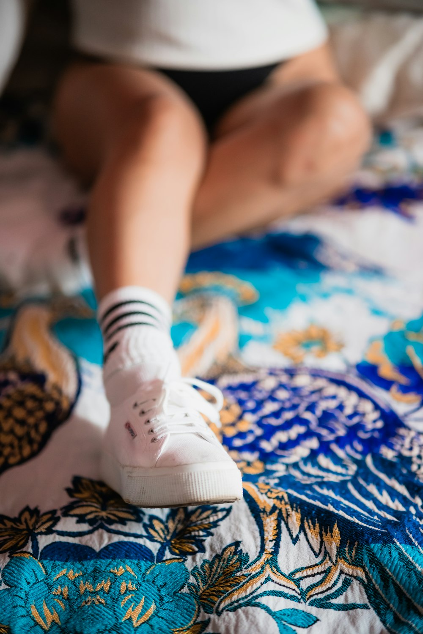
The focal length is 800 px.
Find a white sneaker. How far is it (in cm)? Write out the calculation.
Pixel: (169, 447)
Edges: (120, 403), (234, 501)
Size in pixels = √((234 - 120)² + (501 - 403)²) = 150 px
True size ≈ 15.9 cm
Depth = focal length × true size / size in pixels = 800 × 15.9 / 150 = 84.8 cm
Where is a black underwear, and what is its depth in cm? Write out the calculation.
Pixel: (217, 87)
Edges: (154, 69), (279, 64)
Size in pixels = √((279 - 154)² + (69 - 64)²) = 125 px
True size ≈ 20.8 cm
Depth = focal length × true size / size in pixels = 800 × 20.8 / 125 = 133.1 cm
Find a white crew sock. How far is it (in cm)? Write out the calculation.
Pixel: (135, 340)
Edges: (133, 392), (136, 286)
Size in pixels = √((136 - 133)² + (392 - 286)²) = 106 px
True size ≈ 12.3 cm
Depth = focal length × true size / size in pixels = 800 × 12.3 / 106 = 92.8 cm
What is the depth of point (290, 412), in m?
0.980
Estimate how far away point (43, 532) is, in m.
0.848
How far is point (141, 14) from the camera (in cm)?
122.4
